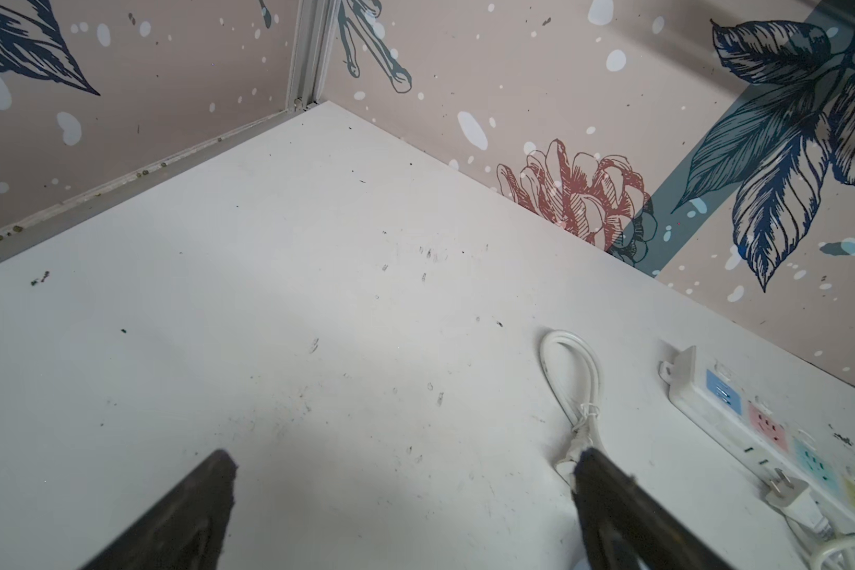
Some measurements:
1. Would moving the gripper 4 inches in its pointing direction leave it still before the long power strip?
yes
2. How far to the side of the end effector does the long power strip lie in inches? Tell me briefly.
13.0 inches right, roughly.
